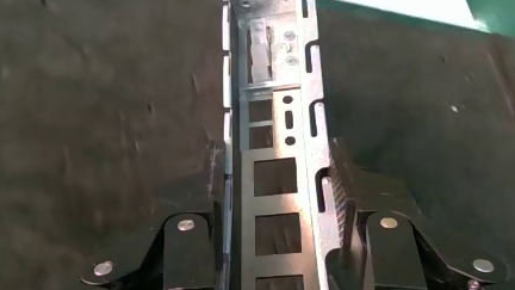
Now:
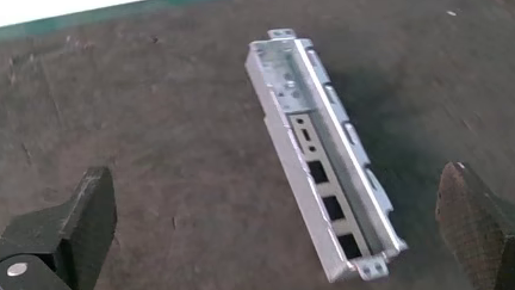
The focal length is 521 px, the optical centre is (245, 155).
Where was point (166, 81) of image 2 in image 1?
[29, 68]
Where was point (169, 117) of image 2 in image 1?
[8, 124]
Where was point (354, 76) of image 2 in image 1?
hidden
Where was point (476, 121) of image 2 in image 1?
hidden
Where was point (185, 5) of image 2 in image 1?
out of view
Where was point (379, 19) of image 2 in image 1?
[365, 85]
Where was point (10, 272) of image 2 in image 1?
on the gripper
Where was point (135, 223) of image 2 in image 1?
out of view
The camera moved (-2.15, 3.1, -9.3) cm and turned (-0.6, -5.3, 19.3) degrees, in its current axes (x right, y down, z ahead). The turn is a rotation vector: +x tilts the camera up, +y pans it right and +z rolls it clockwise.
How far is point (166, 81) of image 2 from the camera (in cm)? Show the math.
Match in image 1: (29, 68)
Lens distortion: small
With the camera's turn undone = (29, 68) rotated by (0.6, 5.3, -19.3) degrees = (66, 132)
Shift in x = 66 - 166 = -100 px
Pixels from centre = 66 - 245 = -179 px
Depth = (focal length · move right - pixels from centre · move ahead) / shift = (521 · (-2.15) - (-179) · (-9.3)) / (-100) = (-1120.15 - 1664.7) / (-100) = -2784.85 / (-100) = 27.8 cm
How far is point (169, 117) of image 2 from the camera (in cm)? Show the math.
Match in image 1: (8, 124)
Lens distortion: small
With the camera's turn undone = (8, 124) rotated by (0.6, 5.3, -19.3) degrees = (65, 189)
Shift in x = 65 - 169 = -104 px
Pixels from centre = 65 - 245 = -180 px
Depth = (focal length · move right - pixels from centre · move ahead) / shift = (521 · (-2.15) - (-180) · (-9.3)) / (-104) = (-1120.15 - 1674) / (-104) = -2794.15 / (-104) = 26.9 cm
